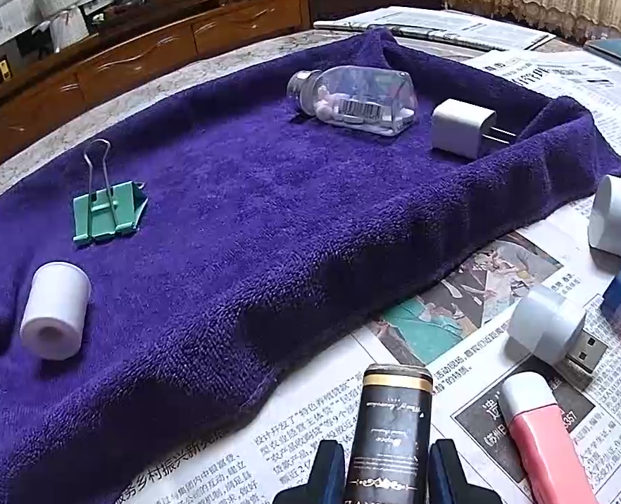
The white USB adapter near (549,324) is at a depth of 12.3 centimeters.
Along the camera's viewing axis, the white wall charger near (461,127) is 21.9 centimeters out.
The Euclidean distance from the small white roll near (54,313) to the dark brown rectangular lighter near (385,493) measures 14.0 centimeters.
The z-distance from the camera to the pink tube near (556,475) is 9.4 centimeters.
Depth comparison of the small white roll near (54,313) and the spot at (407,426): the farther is the small white roll near (54,313).
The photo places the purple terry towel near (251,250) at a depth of 19.3 centimeters.
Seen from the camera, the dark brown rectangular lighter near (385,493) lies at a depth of 10.1 centimeters.
